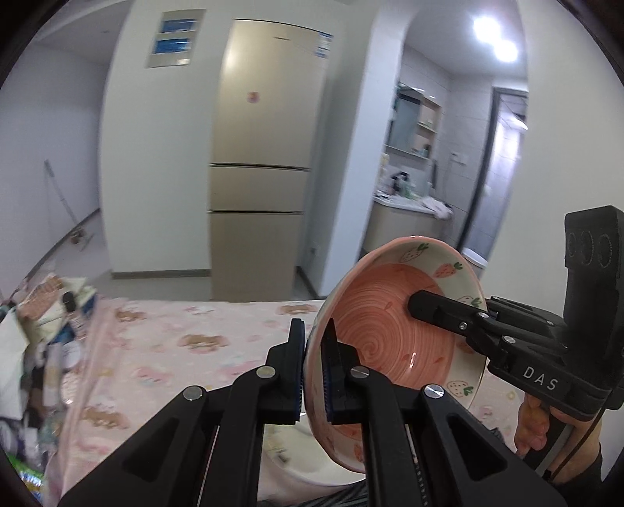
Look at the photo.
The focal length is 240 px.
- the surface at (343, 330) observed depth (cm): 13.9
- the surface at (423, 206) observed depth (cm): 184.3
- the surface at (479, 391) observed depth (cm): 39.3
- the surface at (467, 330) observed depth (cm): 10.9
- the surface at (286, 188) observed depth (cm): 122.6
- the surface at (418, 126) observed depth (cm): 176.1
